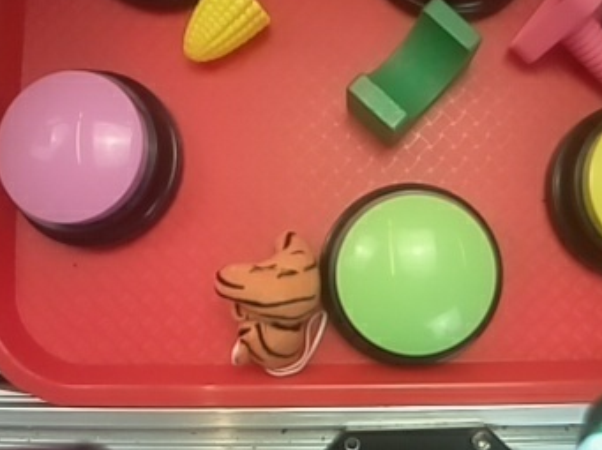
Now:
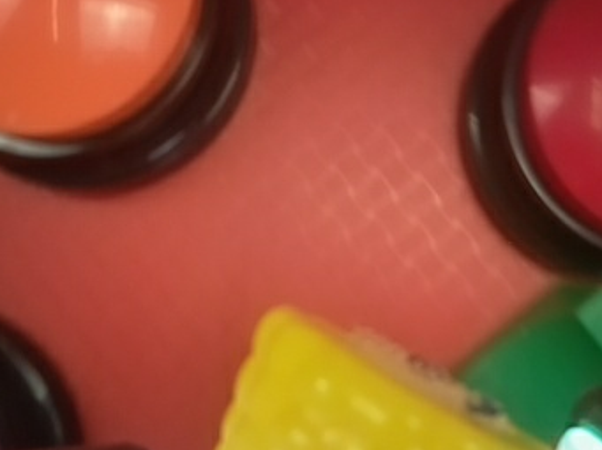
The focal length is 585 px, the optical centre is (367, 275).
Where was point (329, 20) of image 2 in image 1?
out of view
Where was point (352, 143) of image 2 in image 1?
out of view
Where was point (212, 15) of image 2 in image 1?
out of view
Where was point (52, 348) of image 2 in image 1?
[163, 96]
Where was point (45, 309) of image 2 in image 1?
[157, 77]
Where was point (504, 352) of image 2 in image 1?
[401, 54]
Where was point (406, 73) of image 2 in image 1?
out of view
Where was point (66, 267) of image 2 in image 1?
[167, 54]
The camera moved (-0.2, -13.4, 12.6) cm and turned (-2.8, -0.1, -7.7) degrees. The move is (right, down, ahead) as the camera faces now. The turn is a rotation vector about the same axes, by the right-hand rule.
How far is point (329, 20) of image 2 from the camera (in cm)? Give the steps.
Match in image 1: out of view, so can't triangulate
Estimated depth ~ 15.5 cm
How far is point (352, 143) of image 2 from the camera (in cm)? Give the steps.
Match in image 1: out of view, so can't triangulate
Estimated depth ~ 15.6 cm
